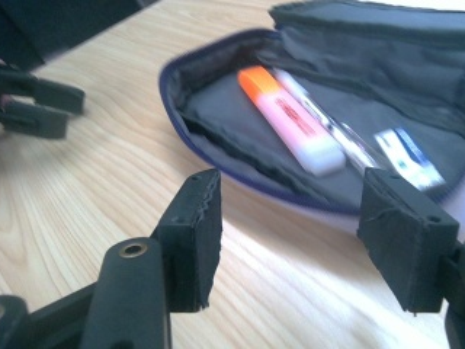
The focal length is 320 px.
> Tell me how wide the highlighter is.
About 0.026 metres
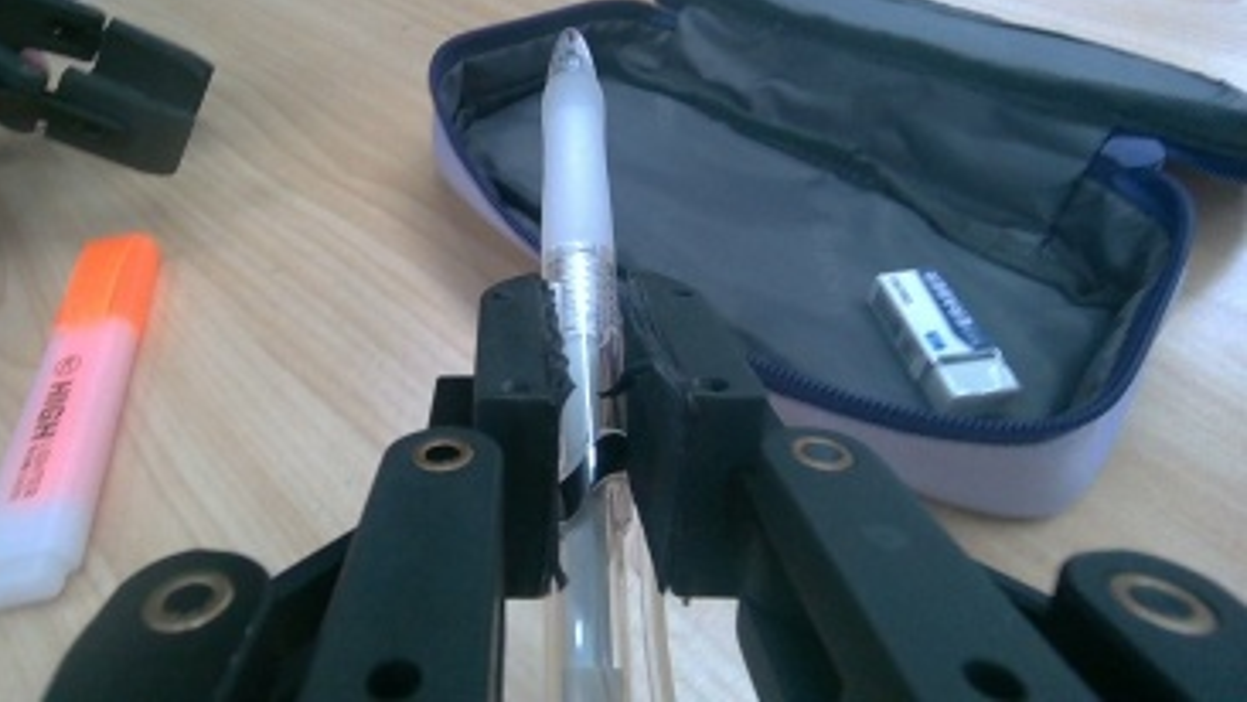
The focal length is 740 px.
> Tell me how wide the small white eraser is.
About 0.021 metres
